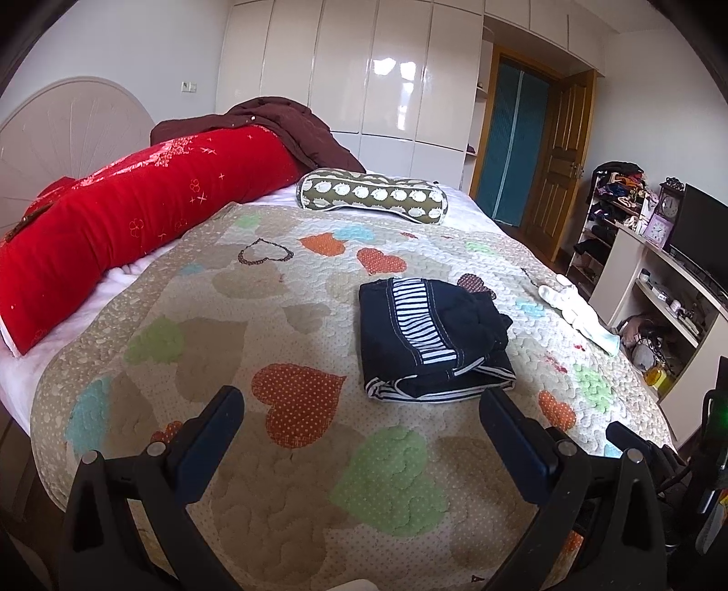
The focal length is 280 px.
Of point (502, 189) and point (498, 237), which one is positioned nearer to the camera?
point (498, 237)

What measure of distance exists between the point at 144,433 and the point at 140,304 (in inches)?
8.63

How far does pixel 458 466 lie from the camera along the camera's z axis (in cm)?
19.7

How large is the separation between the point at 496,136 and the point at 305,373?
10.704 feet

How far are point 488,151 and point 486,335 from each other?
10.209 ft

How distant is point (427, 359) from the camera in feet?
0.80

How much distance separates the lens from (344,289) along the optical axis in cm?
40.2

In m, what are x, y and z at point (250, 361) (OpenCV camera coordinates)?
(-0.116, 0.057, 0.271)

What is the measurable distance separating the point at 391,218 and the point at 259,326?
1.734ft

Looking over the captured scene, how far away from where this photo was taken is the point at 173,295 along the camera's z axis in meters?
0.34

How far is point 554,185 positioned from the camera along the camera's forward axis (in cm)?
211.3

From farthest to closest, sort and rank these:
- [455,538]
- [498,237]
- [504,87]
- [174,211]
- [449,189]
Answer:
[504,87] → [449,189] → [498,237] → [174,211] → [455,538]

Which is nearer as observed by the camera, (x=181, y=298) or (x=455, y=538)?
(x=455, y=538)

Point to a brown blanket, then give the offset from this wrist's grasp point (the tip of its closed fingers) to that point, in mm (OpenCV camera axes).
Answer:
(282,127), offset (-267, -633, 644)

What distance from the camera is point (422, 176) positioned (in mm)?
1994

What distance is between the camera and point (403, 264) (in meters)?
0.49

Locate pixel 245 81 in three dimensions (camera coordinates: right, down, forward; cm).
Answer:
(-95.1, -183.7, 158.0)

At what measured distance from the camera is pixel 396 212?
719 millimetres
